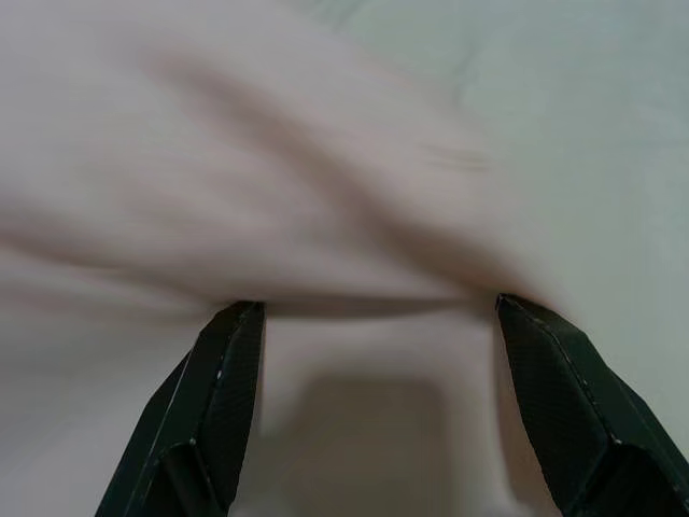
Prompt: The pink fabric seen at (x=270, y=194) is how far from the camera? Measure in inches.
Response: Roughly 3.3 inches.

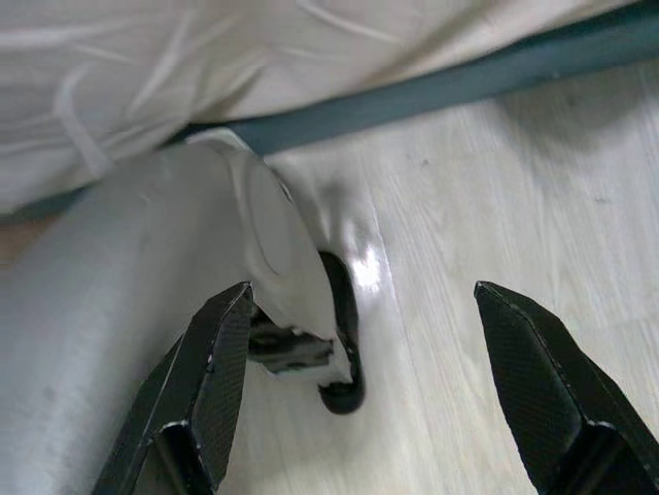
Prompt: The spot at pixel (x=320, y=52) is how far from the camera? Measure in inches.
Response: Roughly 9.7 inches.

